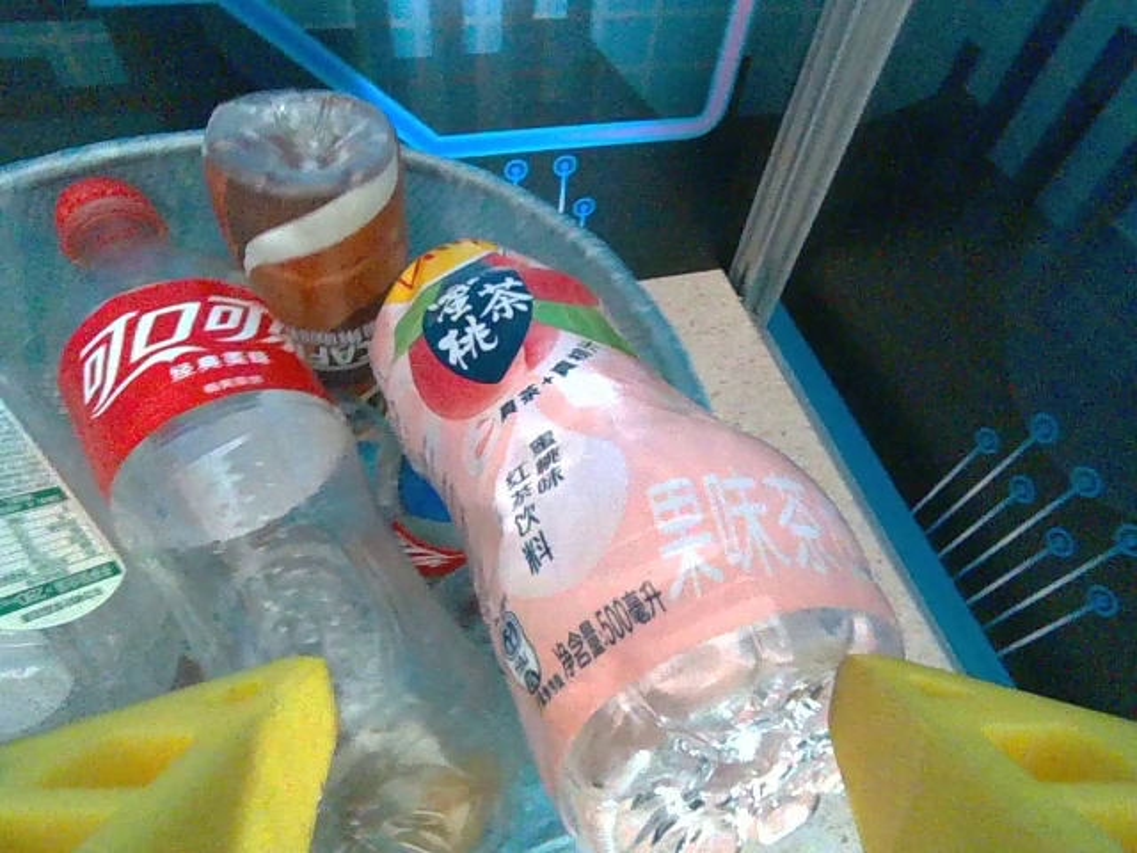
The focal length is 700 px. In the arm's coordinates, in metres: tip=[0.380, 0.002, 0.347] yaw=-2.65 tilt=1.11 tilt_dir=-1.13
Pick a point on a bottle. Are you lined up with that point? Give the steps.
Bottle: at (219, 448)
Going straight down, the gripper lands at: (576, 709)
Gap right in the image ≈ -0.079 m
Gap up in the image ≈ 0.066 m
Image right, in the arm's axes = (cos(yaw), sin(yaw)) = (cos(-2.65), sin(-2.65)) = (-0.882, -0.472)
Image up, in the arm's axes = (-sin(yaw), cos(yaw)) = (0.472, -0.882)
Move = gap right × image right + gap up × image up = -0.079 × (-0.882, -0.472) + 0.066 × (0.472, -0.882) = (0.101, -0.021) m
Target = tip + move = (0.380, 0.002) + (0.101, -0.021) = (0.481, -0.019) m
Distance to move = √(0.101² + (-0.021)²) = 0.103 m
Lined up (within 0.02 m)? 0.103 ≥ 0.02, so no
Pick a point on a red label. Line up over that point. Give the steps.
Red label: at (171, 347)
Going straight down, the gripper lands at: (576, 709)
Gap right in the image ≈ -0.098 m
Gap up in the image ≈ 0.093 m
Image right, in the arm's axes = (cos(yaw), sin(yaw)) = (cos(-2.65), sin(-2.65)) = (-0.882, -0.472)
Image up, in the arm's axes = (-sin(yaw), cos(yaw)) = (0.472, -0.882)
Move = gap right × image right + gap up × image up = -0.098 × (-0.882, -0.472) + 0.093 × (0.472, -0.882) = (0.130, -0.036) m
Target = tip + move = (0.380, 0.002) + (0.130, -0.036) = (0.510, -0.034) m
Distance to move = √(0.130² + (-0.036)²) = 0.135 m
Lined up before the move (within 0.02 m)? 0.135 ≥ 0.02, so no
